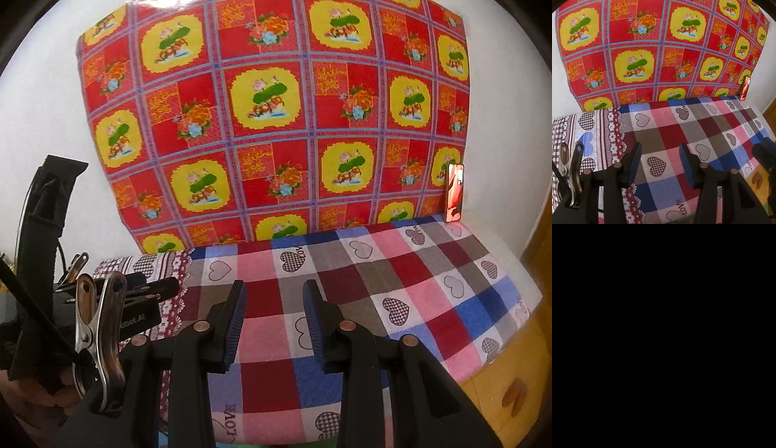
1. camera distance: the point at column 275, row 54 less than the phone at pixel column 455, row 192?
Yep
2. camera distance: the point at column 146, row 345 less than the point at column 278, row 318?
Yep
3. What's the camera's distance to the point at column 425, row 295 (mm)?
The depth of the point at column 425, row 295 is 301mm.
4. How far is the phone at pixel column 455, row 192 away from the point at column 425, row 295 (mm)?
The direct distance between the phone at pixel column 455, row 192 and the point at column 425, row 295 works out to 327mm.
5. Compute the depth of the point at column 391, row 286 in camera coordinates. (in mm)
Seen from the camera, the point at column 391, row 286 lies at a depth of 335mm.
6. Let me know the depth of the point at column 296, row 86. (in mm)
The distance between the lens and the point at column 296, row 86 is 300mm.
7. how far between the point at column 281, row 339 and the point at column 278, row 318
(in mm)
The 3D distance between the point at column 281, row 339 and the point at column 278, row 318 comes to 39mm.
